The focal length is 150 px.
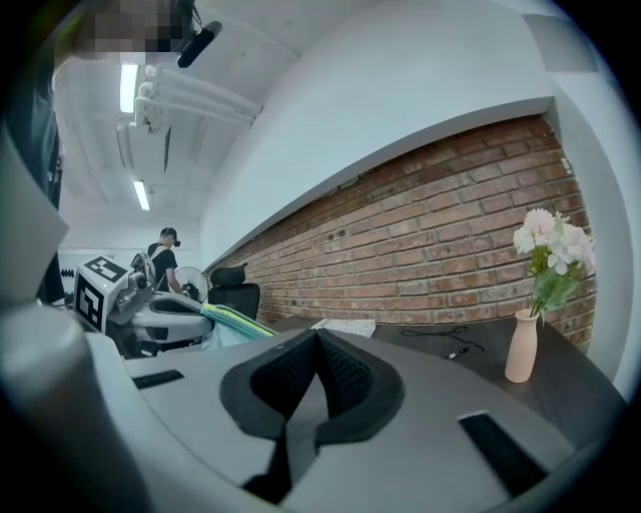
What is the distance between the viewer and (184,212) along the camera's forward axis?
333.7 centimetres

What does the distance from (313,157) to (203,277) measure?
3.966 meters

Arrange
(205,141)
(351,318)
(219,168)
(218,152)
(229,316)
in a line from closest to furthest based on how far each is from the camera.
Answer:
(229,316), (351,318), (205,141), (218,152), (219,168)

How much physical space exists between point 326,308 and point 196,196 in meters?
3.976

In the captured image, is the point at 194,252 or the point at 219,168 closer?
the point at 219,168

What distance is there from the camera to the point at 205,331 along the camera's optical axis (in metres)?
0.157

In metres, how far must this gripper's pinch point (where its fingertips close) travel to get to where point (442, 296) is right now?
0.576

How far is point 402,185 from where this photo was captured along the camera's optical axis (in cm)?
54.6

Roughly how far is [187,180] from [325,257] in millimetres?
3471

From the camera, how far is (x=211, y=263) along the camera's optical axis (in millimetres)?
2379

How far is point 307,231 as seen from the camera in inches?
35.91

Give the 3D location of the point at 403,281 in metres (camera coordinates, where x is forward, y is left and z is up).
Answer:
(0.550, -0.330, -0.112)

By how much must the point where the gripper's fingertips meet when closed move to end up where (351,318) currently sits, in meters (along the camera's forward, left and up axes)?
(0.596, -0.161, -0.269)

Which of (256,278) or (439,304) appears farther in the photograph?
(256,278)

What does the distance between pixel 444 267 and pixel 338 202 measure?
1.846 ft

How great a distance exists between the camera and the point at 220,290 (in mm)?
1031

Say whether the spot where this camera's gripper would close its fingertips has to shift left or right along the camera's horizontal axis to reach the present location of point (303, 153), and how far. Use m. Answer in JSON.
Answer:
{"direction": "left", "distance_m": 0.079}

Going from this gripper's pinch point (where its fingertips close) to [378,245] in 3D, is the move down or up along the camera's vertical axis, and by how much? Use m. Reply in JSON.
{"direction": "up", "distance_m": 0.083}

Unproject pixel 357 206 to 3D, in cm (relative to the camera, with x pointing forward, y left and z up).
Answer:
(69.0, -17.7, 21.8)

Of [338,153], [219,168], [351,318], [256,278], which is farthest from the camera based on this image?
[219,168]

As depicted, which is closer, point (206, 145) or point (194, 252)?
point (206, 145)

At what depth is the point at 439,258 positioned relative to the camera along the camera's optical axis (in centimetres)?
46.3

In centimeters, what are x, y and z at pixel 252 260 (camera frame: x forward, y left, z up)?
(145.2, 67.5, -7.2)

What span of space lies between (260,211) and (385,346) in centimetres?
113.8

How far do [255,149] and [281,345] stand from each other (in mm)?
1622

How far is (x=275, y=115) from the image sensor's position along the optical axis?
3.270 ft

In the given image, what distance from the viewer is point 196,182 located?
2490 millimetres
